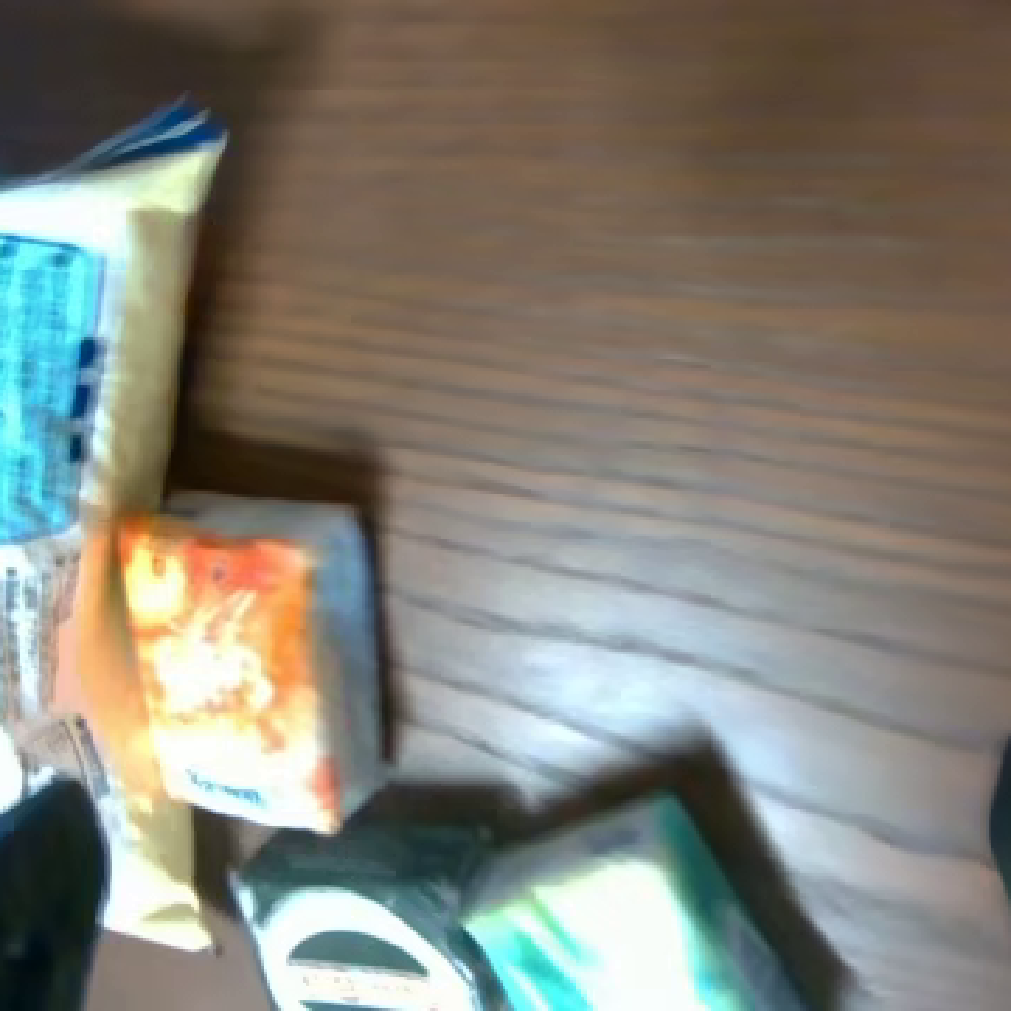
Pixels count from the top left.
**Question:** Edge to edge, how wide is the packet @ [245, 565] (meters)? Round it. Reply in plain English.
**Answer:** It measures about 0.05 m.

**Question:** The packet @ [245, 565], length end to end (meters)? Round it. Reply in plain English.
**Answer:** Looks like 0.08 m.

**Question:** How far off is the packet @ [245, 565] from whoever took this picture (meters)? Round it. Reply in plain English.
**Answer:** 0.19 m, roughly.

